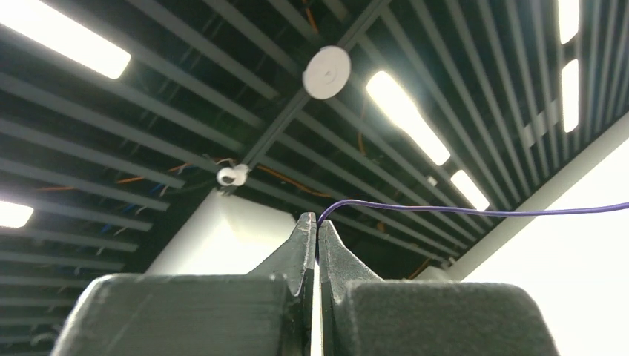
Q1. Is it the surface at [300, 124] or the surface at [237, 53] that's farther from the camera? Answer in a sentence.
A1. Of the surface at [300, 124] and the surface at [237, 53], the more distant from the viewpoint is the surface at [300, 124].

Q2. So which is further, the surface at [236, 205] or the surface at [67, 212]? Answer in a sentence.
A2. Given the surface at [236, 205] and the surface at [67, 212], the farther one from the lens is the surface at [236, 205].

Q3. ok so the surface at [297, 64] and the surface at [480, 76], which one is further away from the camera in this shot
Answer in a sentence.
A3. Between the surface at [297, 64] and the surface at [480, 76], the more distant from the lens is the surface at [480, 76].

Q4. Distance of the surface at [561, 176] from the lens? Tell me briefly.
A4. The surface at [561, 176] is at a depth of 12.2 ft.

